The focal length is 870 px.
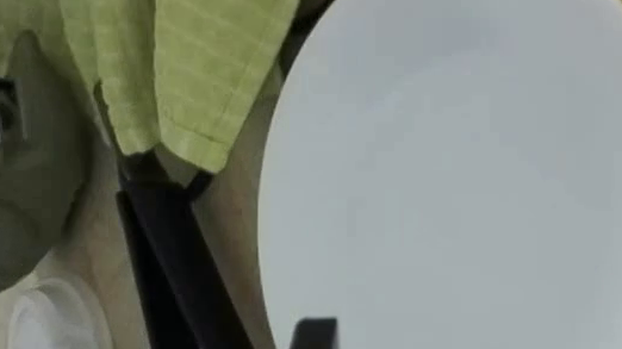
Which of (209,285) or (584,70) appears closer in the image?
(584,70)

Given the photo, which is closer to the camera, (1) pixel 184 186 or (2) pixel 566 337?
(2) pixel 566 337

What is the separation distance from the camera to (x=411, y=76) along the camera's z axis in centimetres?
27.1

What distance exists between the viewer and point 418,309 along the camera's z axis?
0.905 ft

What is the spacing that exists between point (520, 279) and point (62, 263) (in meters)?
0.328

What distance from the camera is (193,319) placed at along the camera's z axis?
34.4 centimetres

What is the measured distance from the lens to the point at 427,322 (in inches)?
10.75

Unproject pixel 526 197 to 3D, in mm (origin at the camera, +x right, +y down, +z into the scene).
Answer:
(61, 6, 243)

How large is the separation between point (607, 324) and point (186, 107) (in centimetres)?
17.5

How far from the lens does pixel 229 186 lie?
364 mm

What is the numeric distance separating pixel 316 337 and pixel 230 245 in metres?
0.221

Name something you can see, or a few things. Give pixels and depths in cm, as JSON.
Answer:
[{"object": "round white plate", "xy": [474, 225], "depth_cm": 25.8}]

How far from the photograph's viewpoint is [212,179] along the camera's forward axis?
1.227 feet

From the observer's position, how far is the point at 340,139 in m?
0.298

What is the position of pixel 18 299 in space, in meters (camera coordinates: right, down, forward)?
(-0.177, 0.077, 0.551)

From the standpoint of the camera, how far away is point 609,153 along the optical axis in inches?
8.56

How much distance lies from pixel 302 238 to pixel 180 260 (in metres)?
0.066

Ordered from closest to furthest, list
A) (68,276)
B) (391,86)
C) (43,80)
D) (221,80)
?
1. (391,86)
2. (221,80)
3. (43,80)
4. (68,276)
